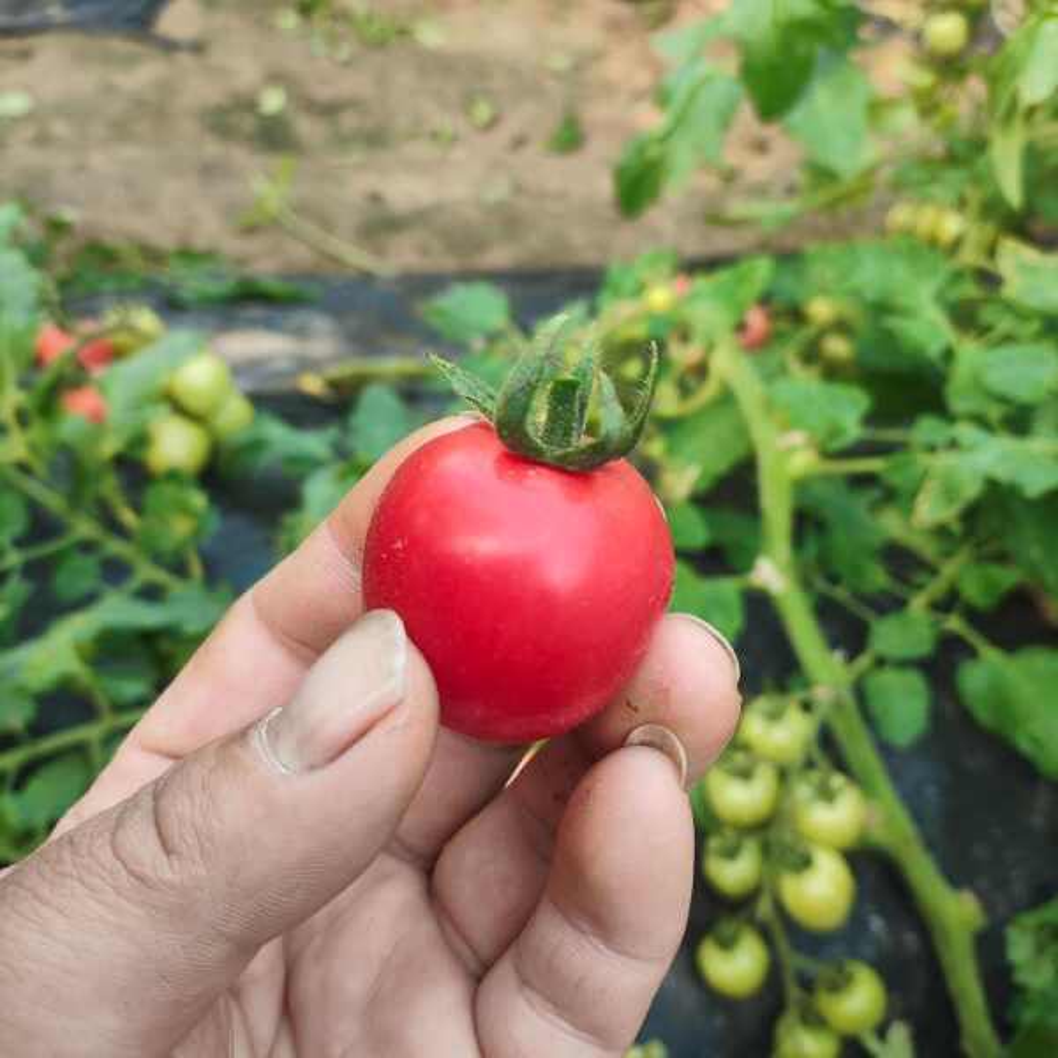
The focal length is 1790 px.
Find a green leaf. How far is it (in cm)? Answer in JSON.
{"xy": [834, 119], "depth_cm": 57.4}
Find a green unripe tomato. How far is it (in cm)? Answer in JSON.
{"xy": [819, 891], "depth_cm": 52.3}
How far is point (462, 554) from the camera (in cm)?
34.3
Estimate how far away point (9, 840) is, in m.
0.526
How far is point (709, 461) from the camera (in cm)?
57.6
